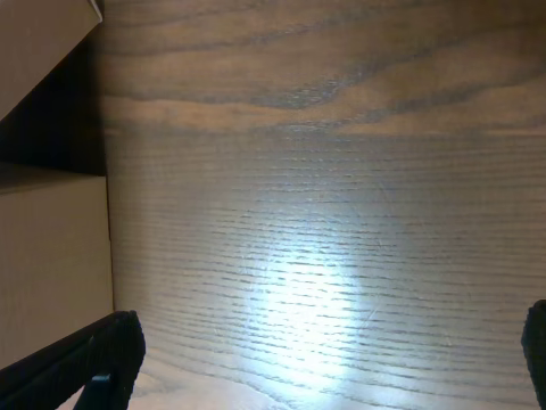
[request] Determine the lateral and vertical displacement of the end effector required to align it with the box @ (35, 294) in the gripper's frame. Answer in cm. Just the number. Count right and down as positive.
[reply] -16, 6
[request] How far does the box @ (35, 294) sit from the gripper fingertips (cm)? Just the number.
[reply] 20
